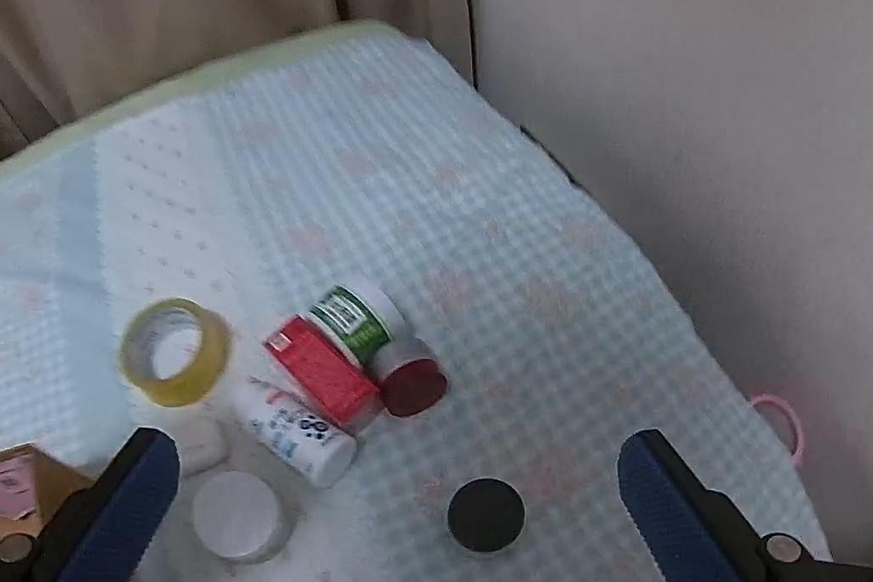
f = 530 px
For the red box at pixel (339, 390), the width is 4.2 centimetres.
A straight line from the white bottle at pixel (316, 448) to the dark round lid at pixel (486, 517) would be 12.7 centimetres long.
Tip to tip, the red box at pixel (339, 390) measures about 10.3 centimetres.
